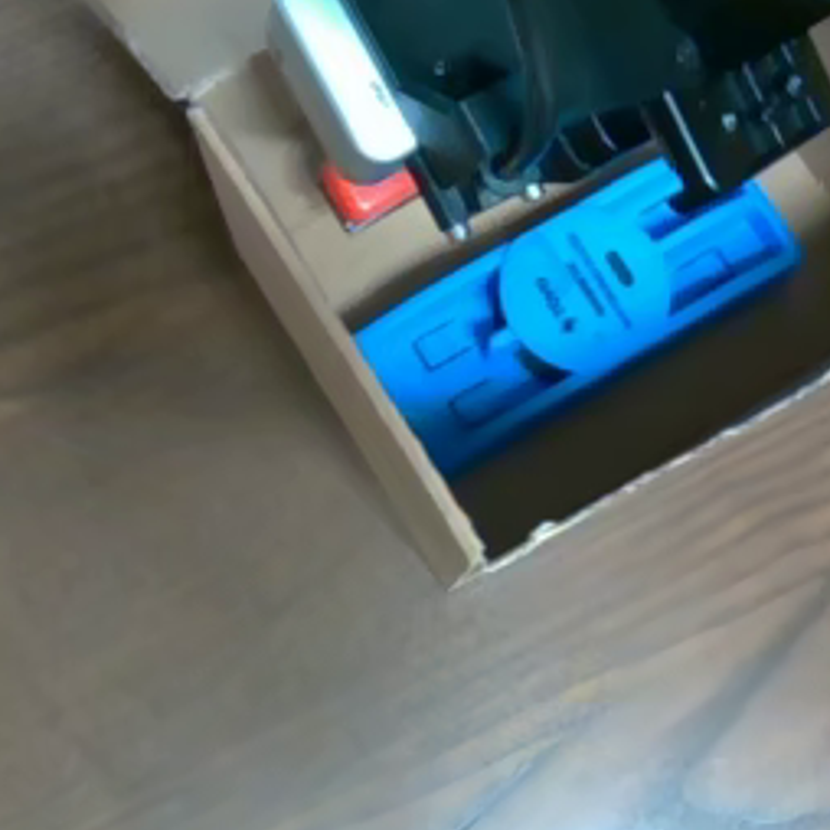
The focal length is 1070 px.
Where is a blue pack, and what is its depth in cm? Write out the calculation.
Pixel: (573, 298)
Endpoints: (536, 226), (622, 368)
Size in the image = √((622 − 536)² + (368 − 226)²) = 166 px
True size ≈ 5.2 cm
Distance from the camera = focal length × true size / size in the image = 1070 × 5.2 / 166 = 33.5 cm
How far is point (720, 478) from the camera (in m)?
0.35
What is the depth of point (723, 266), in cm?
33.9
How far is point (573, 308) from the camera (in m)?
0.33
